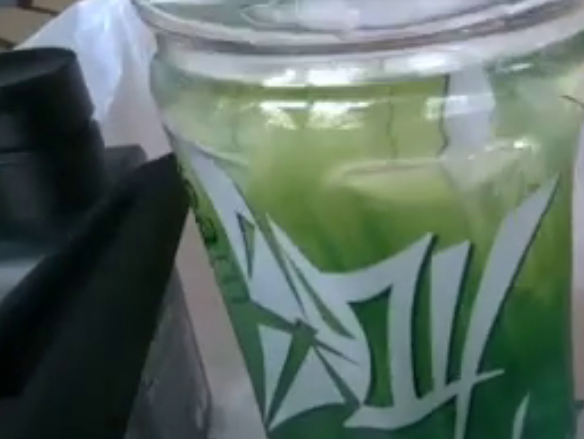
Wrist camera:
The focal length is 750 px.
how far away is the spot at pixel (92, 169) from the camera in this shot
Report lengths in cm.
18.8
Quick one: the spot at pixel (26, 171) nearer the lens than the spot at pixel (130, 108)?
yes
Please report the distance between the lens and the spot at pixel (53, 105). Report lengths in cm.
17.6
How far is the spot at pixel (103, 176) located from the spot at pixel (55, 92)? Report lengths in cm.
2.5
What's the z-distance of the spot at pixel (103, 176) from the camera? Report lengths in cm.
19.2
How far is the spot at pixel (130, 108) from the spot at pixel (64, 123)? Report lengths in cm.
12.2
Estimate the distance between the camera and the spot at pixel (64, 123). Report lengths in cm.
17.9
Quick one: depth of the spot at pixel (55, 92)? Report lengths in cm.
17.6
